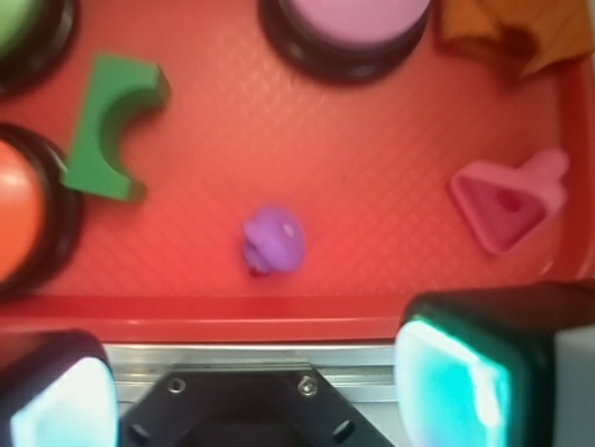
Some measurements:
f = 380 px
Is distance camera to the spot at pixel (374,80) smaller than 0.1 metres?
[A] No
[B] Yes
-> A
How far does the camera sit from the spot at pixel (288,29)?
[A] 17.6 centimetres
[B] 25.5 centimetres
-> A
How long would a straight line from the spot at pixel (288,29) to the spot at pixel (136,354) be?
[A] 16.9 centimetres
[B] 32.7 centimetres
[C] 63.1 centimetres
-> A
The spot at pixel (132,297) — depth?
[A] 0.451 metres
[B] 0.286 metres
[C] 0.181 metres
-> C
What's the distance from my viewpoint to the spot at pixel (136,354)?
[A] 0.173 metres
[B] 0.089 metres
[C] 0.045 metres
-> A
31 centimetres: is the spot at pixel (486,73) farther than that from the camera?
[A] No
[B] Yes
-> A
